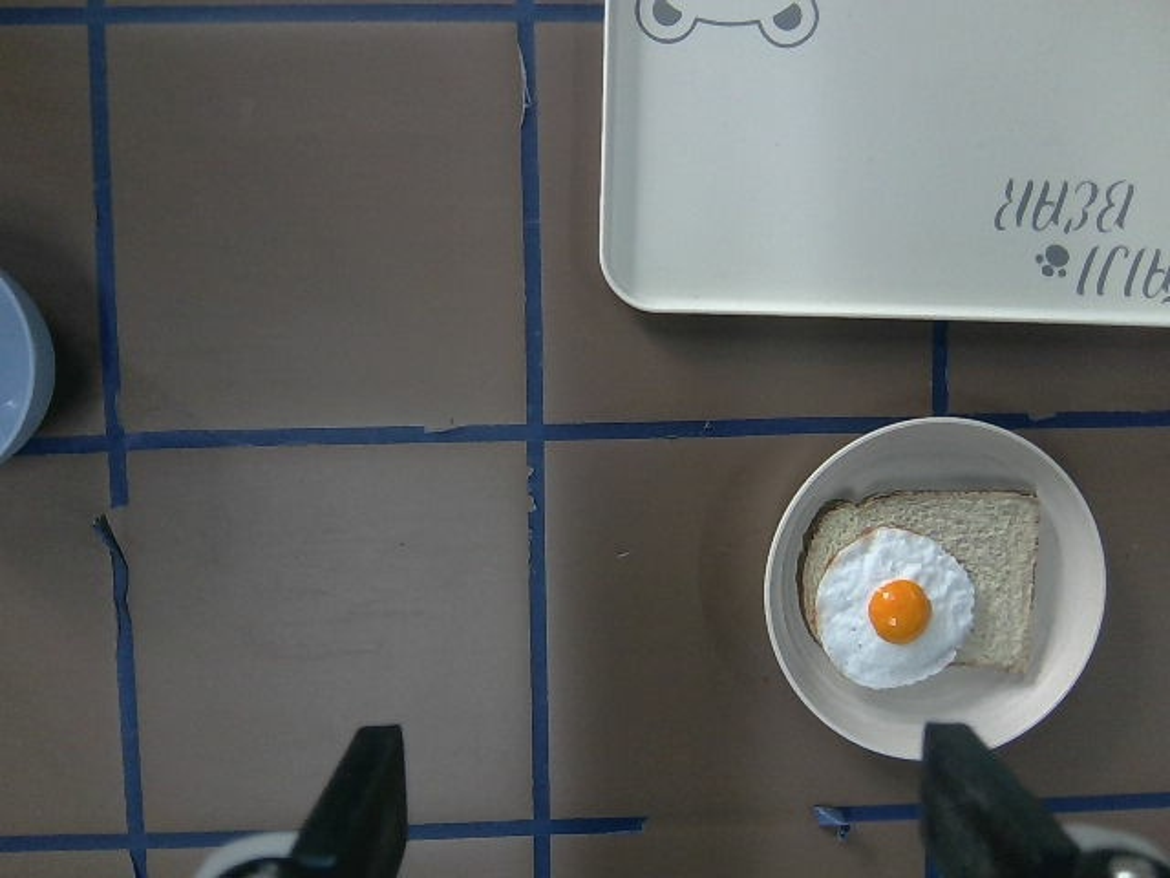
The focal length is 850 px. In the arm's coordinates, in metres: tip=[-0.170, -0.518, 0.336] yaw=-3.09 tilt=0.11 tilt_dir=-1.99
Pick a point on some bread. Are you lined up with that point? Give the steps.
Bread: pixel (989, 529)
Where the gripper would land: (587, 529)
Offset right in the picture ≈ 0.233 m
Offset up in the picture ≈ -0.003 m
Picture right, in the arm's axes = (cos(yaw), sin(yaw)) = (cos(-3.09), sin(-3.09)) = (-0.999, -0.052)
Picture up, in the arm's axes = (-sin(yaw), cos(yaw)) = (0.052, -0.999)
Move = offset right × picture right + offset up × picture up = 0.233 × (-0.999, -0.052) + (-0.003) × (0.052, -0.999) = (-0.233, -0.009) m
New position = tip + move = (-0.170, -0.518) + (-0.233, -0.009) = (-0.403, -0.527) m
Distance to move = √((-0.233)² + (-0.009)²) = 0.233 m
Lined up (within 0.02 m)? 0.233 ≥ 0.02, so no
